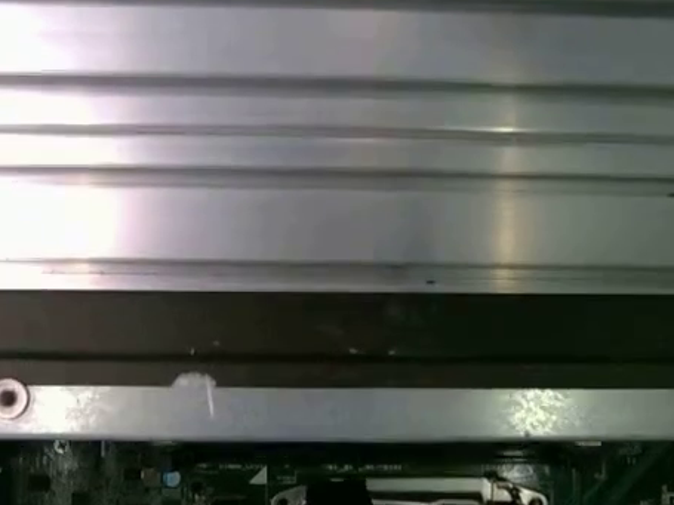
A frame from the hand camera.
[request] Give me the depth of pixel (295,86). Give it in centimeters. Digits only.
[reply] 25.4
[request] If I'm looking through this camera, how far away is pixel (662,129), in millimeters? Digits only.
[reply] 267
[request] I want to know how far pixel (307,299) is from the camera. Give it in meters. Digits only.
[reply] 0.072
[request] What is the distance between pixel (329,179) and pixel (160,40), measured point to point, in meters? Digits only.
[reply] 0.094
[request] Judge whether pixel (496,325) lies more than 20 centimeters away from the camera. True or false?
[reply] false
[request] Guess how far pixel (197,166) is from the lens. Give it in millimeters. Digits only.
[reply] 248
